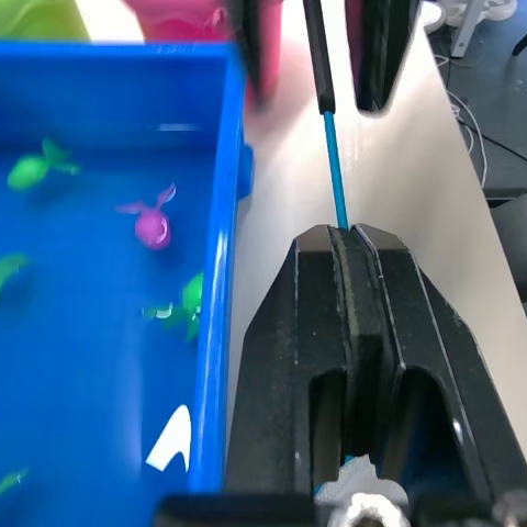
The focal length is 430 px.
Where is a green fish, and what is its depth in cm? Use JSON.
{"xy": [31, 169], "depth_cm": 24.2}
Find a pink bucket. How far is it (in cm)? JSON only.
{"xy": [168, 21], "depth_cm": 23.1}
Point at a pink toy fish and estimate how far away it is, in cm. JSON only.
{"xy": [154, 233], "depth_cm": 22.6}
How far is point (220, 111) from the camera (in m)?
0.232
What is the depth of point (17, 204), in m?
0.244
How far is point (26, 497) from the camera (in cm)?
18.2
